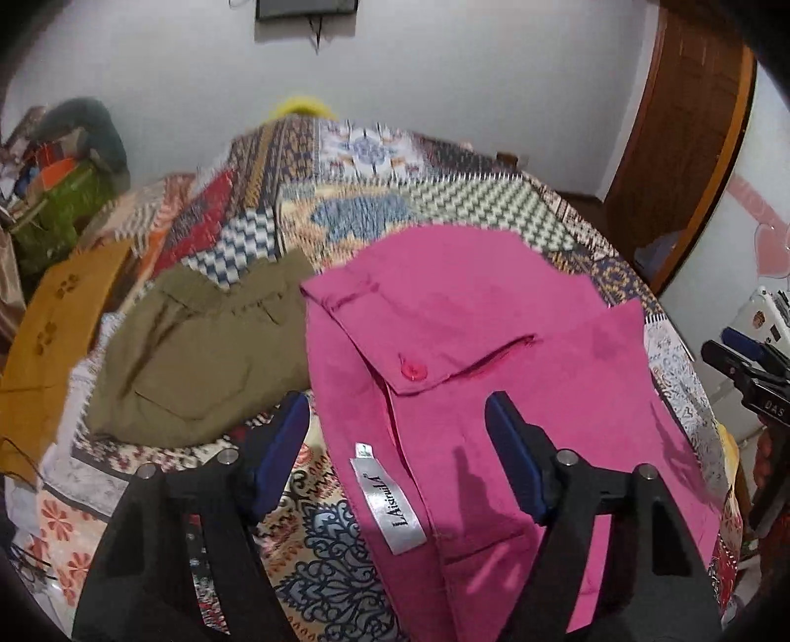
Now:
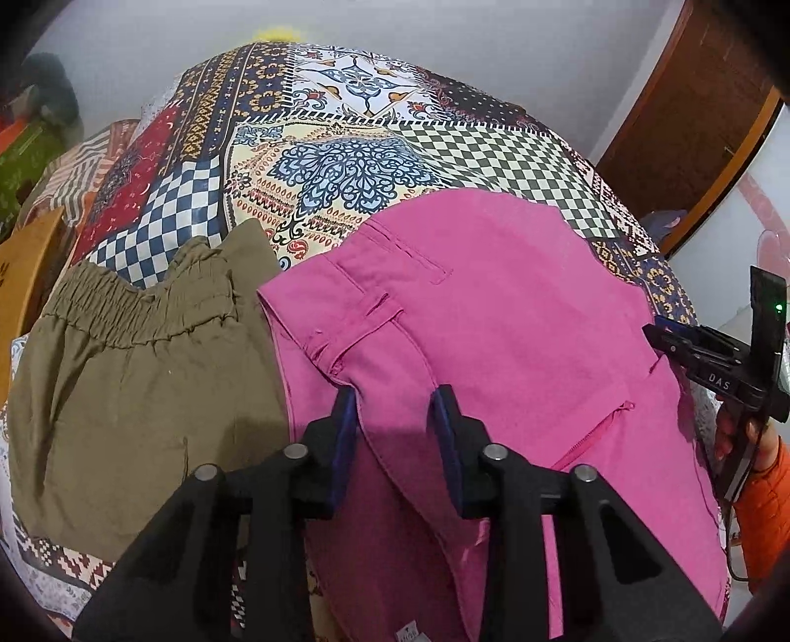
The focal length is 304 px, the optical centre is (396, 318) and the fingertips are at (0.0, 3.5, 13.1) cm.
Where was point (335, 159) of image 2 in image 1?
[349, 209]
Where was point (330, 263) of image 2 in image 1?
[344, 269]
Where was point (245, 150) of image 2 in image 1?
[290, 204]
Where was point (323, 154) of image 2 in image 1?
[341, 206]
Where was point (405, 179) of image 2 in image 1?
[392, 220]
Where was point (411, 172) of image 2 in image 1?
[396, 215]
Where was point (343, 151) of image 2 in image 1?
[354, 204]
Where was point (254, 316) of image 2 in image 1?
[299, 296]
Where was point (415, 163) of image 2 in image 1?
[399, 210]
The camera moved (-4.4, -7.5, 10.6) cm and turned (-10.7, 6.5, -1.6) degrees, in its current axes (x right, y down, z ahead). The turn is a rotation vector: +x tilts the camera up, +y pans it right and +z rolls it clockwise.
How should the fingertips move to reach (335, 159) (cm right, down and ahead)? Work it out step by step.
Match in image 1: (349, 209)
Lens distortion: too large to triangulate
Depth: about 21.5 cm
Right of the camera: about -4.8 cm
Down from the camera: about -12.6 cm
Offset = (right, down, depth) - fingertips = (-4.8, -12.6, 21.5) - (0.0, 3.5, 13.1) = (-4.8, -16.1, 8.4) cm
Between the fingers? no
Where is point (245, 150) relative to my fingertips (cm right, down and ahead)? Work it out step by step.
Match in image 1: (290, 204)
Lens distortion: too large to triangulate
Depth: about 22.0 cm
Right of the camera: about -13.8 cm
Down from the camera: about -15.2 cm
Offset = (right, down, depth) - fingertips = (-13.8, -15.2, 22.0) - (0.0, 3.5, 13.1) = (-13.8, -18.7, 8.9) cm
Between the fingers? no
